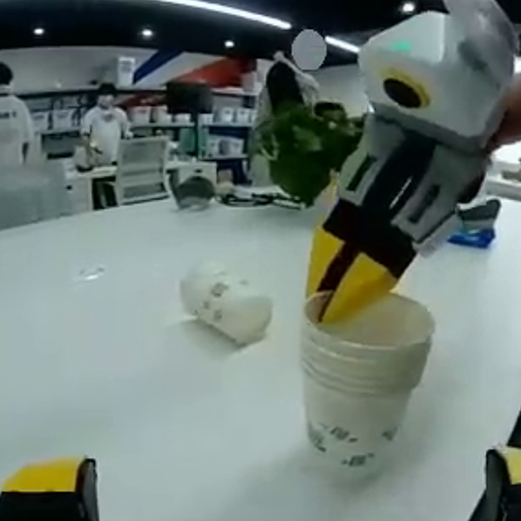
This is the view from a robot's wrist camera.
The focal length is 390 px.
> Suppose a radar at the camera lens pinged once. Would the echo off the cup arrive after the echo off the plant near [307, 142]?
No.
> Suppose a cable pulls the plant and the cup toward the lens at the same speed. Does the cup arrive first?
Yes.
> Splitting the image down the middle and listing items per half, on which half's list, right or left, does the cup appear?
Right.
> Would lifting the cup straight up in the picture leave it on the right side of the image?
Yes.
